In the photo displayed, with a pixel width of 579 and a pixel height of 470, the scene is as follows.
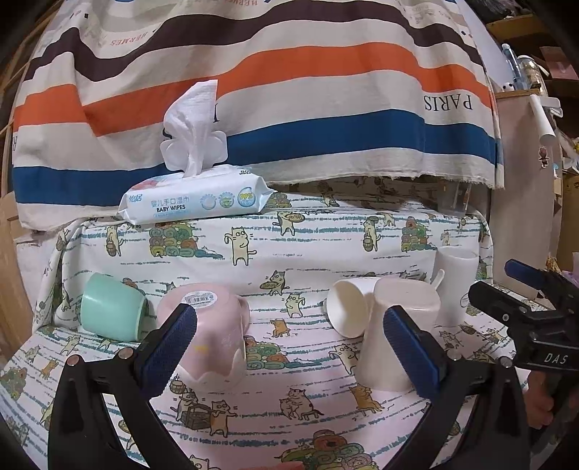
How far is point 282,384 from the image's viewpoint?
0.19 meters

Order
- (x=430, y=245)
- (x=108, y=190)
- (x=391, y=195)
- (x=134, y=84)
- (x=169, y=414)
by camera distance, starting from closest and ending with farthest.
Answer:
(x=169, y=414) < (x=134, y=84) < (x=108, y=190) < (x=430, y=245) < (x=391, y=195)

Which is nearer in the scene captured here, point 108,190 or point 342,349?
point 342,349

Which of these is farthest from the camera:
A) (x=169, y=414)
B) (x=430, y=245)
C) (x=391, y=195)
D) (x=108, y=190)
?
(x=391, y=195)

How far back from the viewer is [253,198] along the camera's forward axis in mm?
286

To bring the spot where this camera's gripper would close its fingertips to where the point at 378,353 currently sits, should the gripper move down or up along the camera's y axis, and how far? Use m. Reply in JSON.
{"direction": "down", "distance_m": 0.067}

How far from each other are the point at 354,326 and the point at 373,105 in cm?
33.4

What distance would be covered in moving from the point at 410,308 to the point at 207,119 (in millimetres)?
317

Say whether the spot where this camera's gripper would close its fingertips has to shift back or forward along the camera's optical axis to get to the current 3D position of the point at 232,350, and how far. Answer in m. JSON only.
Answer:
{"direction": "forward", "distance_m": 0.051}

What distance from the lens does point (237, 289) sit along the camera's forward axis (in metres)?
0.30

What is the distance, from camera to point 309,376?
0.21 m

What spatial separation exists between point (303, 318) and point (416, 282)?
0.18m

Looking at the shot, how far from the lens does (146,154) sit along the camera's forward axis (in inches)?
11.78

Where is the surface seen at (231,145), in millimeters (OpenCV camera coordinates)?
(-95, -162, 341)

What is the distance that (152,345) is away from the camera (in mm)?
70

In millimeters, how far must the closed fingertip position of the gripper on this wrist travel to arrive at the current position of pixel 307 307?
229

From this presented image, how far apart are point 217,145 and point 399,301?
1.025 ft

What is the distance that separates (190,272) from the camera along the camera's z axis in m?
0.29

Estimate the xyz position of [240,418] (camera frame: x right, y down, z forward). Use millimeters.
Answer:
(-42, 158, 148)

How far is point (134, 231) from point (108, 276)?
0.310 feet

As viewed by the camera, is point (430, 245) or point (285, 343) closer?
point (285, 343)

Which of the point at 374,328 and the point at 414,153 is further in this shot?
the point at 414,153

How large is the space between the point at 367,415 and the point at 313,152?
0.37 m

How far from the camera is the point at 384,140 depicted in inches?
11.68

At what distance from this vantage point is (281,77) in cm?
29.1

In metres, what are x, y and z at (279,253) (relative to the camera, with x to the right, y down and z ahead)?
(-0.012, 0.016, 0.299)

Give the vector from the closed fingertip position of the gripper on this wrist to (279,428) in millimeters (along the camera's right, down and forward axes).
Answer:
(-7, 125, 10)
